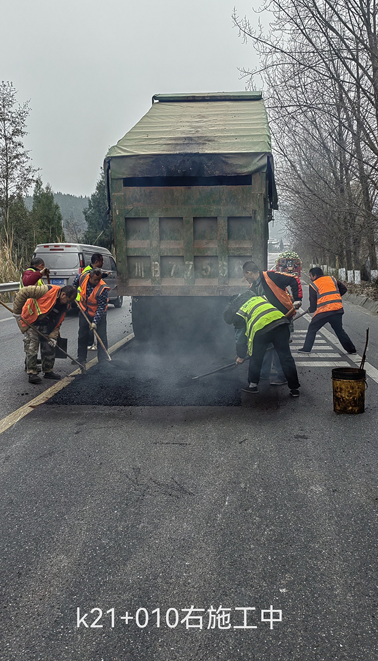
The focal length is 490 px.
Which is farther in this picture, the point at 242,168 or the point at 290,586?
the point at 242,168

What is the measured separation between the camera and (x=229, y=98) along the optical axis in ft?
28.7

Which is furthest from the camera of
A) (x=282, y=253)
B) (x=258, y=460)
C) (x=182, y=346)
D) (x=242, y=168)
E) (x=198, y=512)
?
(x=282, y=253)

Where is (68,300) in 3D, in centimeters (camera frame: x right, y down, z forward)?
(-150, -37, 609)

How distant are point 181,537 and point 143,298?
4910 millimetres

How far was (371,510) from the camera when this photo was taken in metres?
2.91

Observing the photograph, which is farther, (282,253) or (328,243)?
(328,243)

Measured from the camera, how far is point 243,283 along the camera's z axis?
6594 millimetres

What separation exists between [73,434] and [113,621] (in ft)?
7.58

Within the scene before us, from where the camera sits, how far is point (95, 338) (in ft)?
26.2

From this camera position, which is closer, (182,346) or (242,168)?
(242,168)

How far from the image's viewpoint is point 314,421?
14.8 feet

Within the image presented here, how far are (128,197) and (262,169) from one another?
71.0 inches

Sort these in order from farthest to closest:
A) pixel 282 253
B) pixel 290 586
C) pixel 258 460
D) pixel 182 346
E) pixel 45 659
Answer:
pixel 282 253
pixel 182 346
pixel 258 460
pixel 290 586
pixel 45 659

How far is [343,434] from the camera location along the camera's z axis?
4172 millimetres

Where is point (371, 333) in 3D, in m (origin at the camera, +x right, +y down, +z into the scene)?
(3.56, 0.06, 9.50)

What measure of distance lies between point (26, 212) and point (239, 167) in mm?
16993

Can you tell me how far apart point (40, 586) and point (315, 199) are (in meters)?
19.0

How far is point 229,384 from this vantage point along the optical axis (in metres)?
5.78

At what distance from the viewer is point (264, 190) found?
6.38m

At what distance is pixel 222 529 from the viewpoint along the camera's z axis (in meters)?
2.72

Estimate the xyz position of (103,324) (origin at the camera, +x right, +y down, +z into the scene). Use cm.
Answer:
(-121, -9, 694)

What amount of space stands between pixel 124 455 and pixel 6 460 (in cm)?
89
